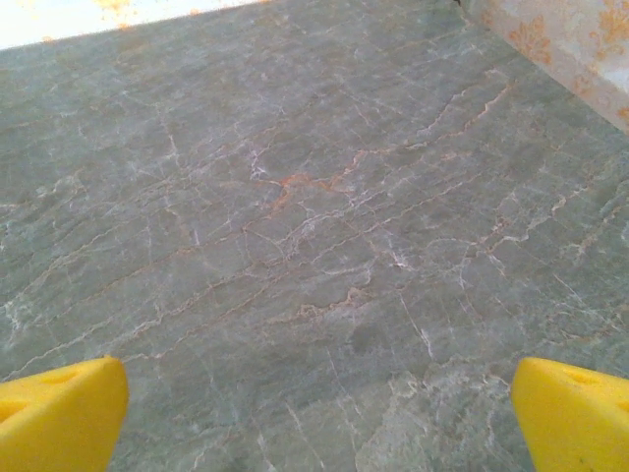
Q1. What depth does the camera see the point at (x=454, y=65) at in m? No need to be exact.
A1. 0.29 metres

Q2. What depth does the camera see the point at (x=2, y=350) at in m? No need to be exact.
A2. 0.17 metres

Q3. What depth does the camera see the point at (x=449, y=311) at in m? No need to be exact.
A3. 0.17 metres

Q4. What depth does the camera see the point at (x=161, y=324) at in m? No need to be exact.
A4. 0.18 metres

